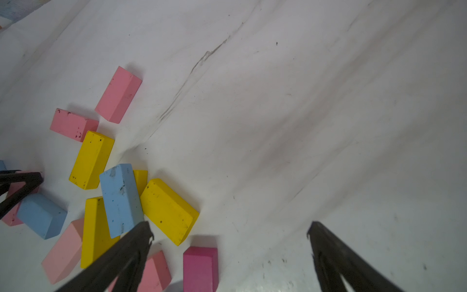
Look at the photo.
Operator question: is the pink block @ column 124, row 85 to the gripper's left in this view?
yes

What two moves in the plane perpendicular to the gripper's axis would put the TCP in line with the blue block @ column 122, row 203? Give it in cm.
left by 10.2 and down by 3.2

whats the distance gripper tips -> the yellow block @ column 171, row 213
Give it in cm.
8.6

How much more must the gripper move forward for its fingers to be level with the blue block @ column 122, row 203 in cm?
5.1

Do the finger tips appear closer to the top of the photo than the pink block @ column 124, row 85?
no

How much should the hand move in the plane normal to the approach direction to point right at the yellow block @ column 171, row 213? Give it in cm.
left by 5.6 and down by 4.3

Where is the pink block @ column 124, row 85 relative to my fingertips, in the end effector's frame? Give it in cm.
left by 12.7, up by 5.5 and forward by 14.0

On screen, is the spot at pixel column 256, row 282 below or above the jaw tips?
below

